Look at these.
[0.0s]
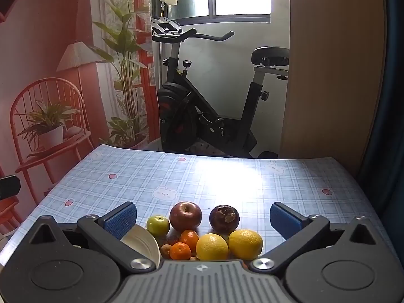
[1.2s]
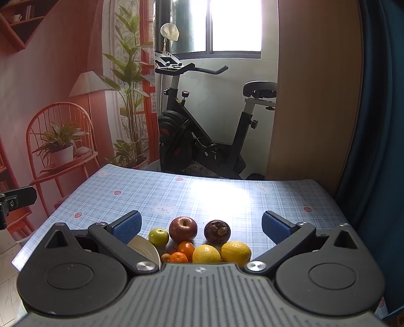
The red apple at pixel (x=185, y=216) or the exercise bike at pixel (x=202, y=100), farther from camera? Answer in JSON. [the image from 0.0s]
{"result": "exercise bike"}
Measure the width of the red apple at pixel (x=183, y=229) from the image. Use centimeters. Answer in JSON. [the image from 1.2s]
{"result_cm": 6.2}
